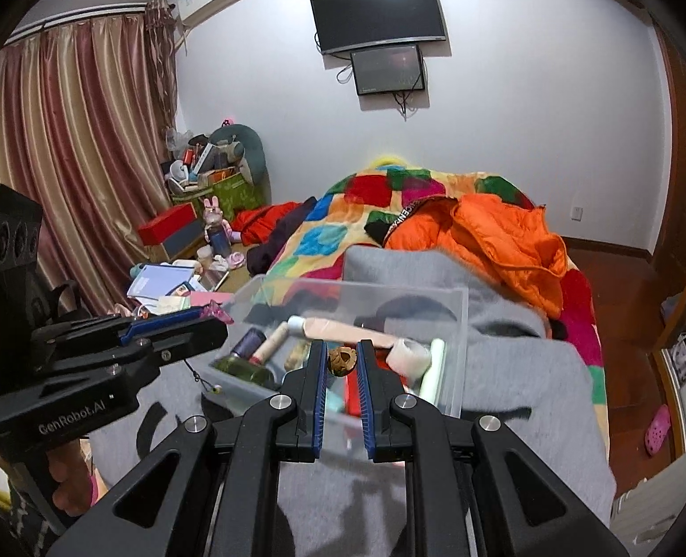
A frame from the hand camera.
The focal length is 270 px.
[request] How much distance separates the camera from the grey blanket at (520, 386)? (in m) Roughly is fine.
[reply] 0.21 metres
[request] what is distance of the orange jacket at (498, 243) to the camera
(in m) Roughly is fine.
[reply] 0.41 metres
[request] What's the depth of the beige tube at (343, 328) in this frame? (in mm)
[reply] 305 millimetres
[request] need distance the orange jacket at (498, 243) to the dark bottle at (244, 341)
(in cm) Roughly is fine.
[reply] 42 centimetres
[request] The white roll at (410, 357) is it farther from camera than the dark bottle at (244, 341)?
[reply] No
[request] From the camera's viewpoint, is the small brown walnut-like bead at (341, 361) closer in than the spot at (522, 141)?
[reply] Yes
